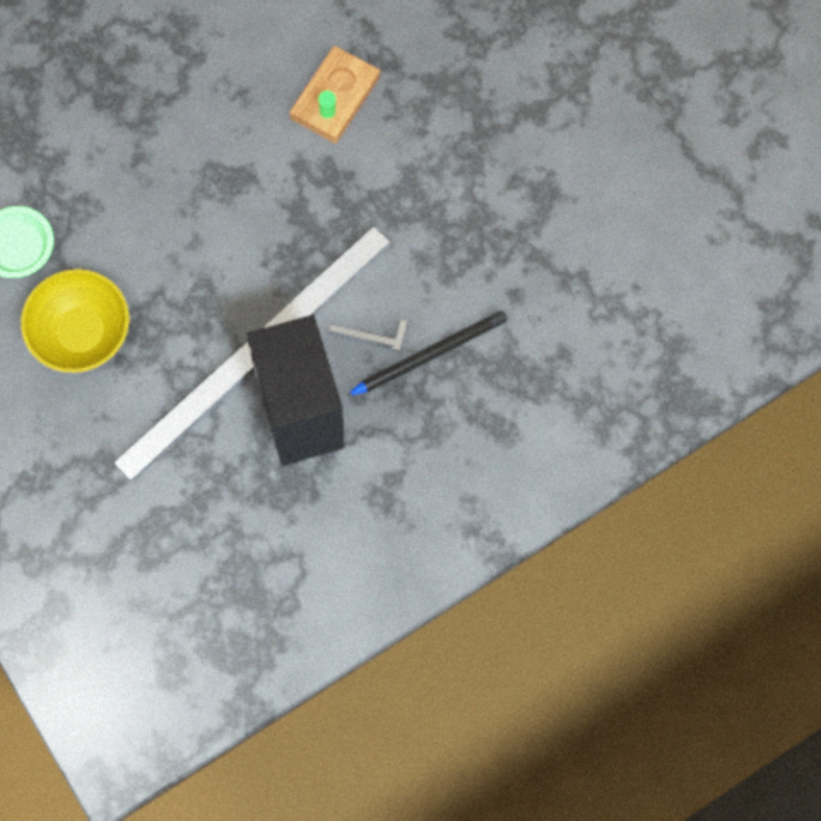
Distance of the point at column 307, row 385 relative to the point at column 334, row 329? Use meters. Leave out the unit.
0.132
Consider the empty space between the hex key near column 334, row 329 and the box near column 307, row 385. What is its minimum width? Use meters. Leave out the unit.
0.022
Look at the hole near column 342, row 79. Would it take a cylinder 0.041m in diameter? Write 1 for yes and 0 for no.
0
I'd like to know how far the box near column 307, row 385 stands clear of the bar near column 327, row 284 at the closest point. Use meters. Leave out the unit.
0.007
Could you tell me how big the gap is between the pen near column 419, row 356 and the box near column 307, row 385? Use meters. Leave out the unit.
0.013
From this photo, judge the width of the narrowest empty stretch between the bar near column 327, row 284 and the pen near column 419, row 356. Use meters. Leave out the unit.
0.063
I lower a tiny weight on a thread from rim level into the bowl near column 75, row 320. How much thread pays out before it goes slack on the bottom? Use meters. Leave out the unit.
0.022
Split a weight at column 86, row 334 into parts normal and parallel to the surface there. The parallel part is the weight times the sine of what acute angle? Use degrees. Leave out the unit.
0
